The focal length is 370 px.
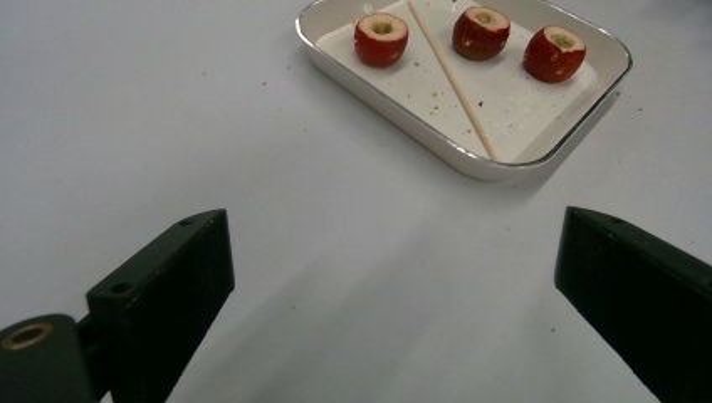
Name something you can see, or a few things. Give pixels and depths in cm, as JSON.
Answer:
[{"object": "tray", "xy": [395, 109], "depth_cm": 16.5}, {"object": "skewer", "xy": [454, 81], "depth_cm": 20.1}]

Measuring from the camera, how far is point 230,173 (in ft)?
0.511

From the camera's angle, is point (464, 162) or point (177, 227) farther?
point (464, 162)

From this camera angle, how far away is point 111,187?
5.79 inches

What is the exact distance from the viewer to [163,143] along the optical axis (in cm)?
16.2

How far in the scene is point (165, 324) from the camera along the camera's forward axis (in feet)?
0.213

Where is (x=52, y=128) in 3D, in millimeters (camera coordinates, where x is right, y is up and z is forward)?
(-135, 33, 161)

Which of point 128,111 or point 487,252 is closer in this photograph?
point 487,252

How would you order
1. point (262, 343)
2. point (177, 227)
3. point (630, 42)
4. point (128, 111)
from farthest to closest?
point (630, 42) > point (128, 111) > point (262, 343) > point (177, 227)

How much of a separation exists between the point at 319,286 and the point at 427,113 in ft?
0.341

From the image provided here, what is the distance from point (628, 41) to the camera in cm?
25.0

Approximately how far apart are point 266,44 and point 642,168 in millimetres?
210

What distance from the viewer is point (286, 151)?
165 millimetres

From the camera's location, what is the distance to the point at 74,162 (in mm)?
152

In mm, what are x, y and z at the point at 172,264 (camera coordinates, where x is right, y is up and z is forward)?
(-34, -11, 67)

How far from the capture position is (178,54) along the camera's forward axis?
0.650 feet

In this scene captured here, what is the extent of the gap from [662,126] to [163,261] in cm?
25.1

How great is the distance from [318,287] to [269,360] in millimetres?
28
